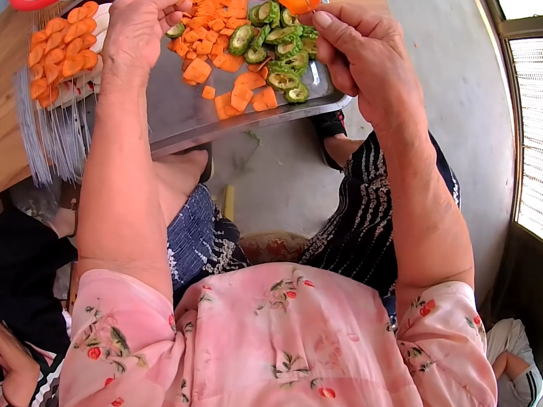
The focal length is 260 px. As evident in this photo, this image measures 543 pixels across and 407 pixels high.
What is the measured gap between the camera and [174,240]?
285 mm

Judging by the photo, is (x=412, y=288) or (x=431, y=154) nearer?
(x=431, y=154)

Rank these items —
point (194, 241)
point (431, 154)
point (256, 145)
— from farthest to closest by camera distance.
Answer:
point (256, 145) > point (194, 241) > point (431, 154)

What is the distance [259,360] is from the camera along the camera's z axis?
8.25 inches

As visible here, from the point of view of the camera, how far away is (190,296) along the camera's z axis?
0.286 m

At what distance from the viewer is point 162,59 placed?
322 millimetres

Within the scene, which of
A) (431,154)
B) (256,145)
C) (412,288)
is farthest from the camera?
(256,145)

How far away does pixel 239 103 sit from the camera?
34.9cm

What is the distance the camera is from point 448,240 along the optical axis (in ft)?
0.665

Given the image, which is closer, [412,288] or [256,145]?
[412,288]

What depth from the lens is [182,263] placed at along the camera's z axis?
299 millimetres

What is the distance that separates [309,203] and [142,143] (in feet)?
1.928

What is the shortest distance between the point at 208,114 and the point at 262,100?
0.083 m

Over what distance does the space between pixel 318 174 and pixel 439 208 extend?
0.522m

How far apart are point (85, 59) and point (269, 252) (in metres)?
0.435

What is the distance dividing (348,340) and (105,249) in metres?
0.237

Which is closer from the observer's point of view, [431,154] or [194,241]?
[431,154]

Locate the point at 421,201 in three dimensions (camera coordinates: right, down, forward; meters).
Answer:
(0.133, 0.000, 0.199)

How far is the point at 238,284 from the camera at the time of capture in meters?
0.312

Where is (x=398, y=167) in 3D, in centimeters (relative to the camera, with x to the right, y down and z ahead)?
(11.1, -3.1, 20.2)

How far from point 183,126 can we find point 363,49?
300 mm

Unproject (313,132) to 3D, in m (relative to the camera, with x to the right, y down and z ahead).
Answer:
(0.112, -0.186, 0.653)

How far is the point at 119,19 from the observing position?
6.12 inches
